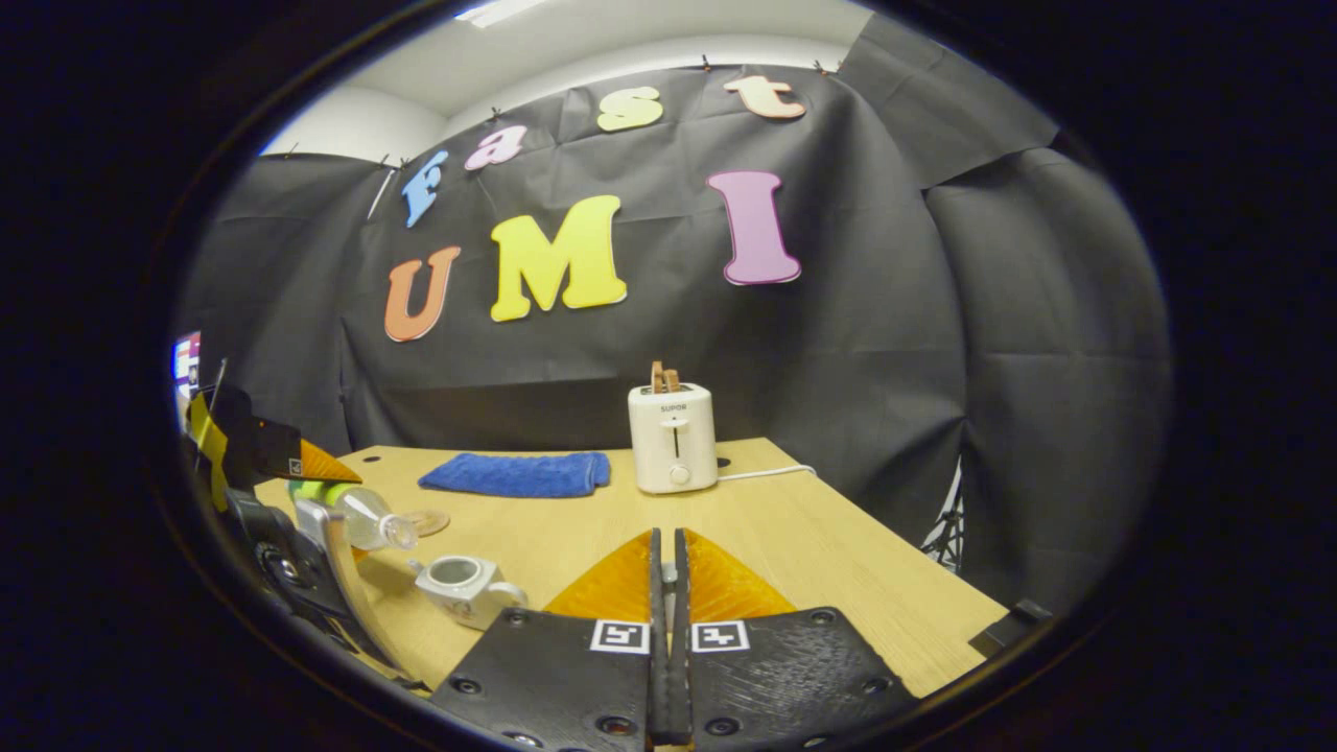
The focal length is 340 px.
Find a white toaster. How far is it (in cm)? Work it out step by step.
Pixel: (671, 414)
Endpoints: (632, 441), (713, 434)
Size in pixels = √((713 − 632)² + (441 − 434)²) = 81 px
Physical size ≈ 11.9 cm
Depth = focal length × physical size ÷ size in pixels = 340 × 11.9 ÷ 81 = 50.0 cm
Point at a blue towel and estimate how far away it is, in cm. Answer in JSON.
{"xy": [498, 476], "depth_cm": 51.5}
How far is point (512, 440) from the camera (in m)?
0.72
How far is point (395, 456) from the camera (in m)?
0.65
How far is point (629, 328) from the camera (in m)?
0.68
